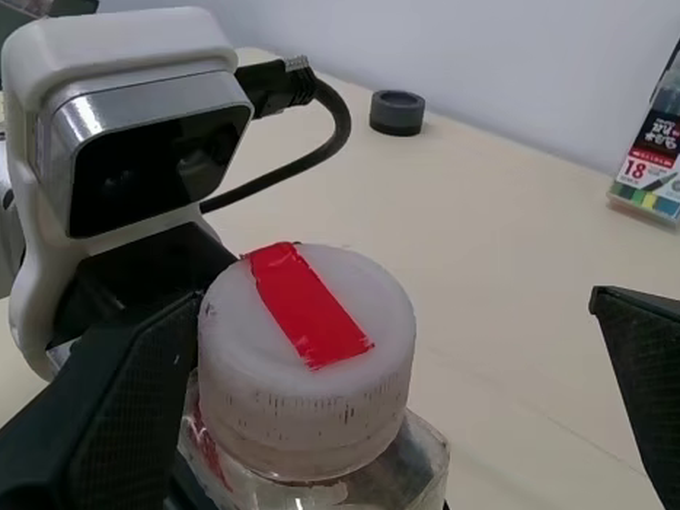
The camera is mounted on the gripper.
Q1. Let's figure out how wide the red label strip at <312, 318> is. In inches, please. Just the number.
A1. 0.4

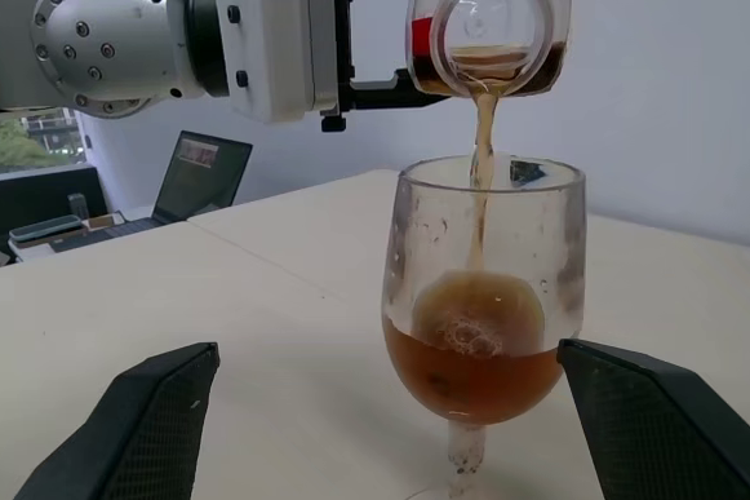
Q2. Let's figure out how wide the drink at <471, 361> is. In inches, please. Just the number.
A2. 2.1

